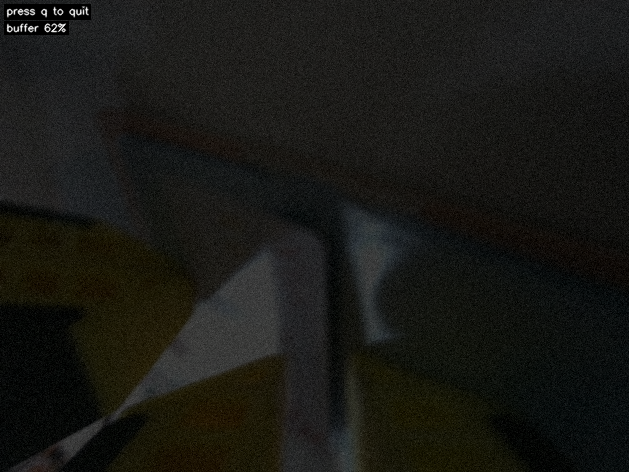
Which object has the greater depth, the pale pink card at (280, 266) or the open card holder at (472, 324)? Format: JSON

{"answer": "pale pink card"}

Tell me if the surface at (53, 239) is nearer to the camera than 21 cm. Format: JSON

{"answer": true}

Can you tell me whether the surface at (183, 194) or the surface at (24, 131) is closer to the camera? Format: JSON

{"answer": "surface at (183, 194)"}

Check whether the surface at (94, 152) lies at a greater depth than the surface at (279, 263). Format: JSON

{"answer": true}

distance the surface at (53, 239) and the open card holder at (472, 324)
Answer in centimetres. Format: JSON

{"answer_cm": 11.5}

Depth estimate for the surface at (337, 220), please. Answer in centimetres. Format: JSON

{"answer_cm": 7.5}

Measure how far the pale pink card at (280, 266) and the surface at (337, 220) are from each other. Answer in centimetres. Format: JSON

{"answer_cm": 2.0}

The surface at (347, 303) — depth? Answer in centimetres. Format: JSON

{"answer_cm": 8.3}

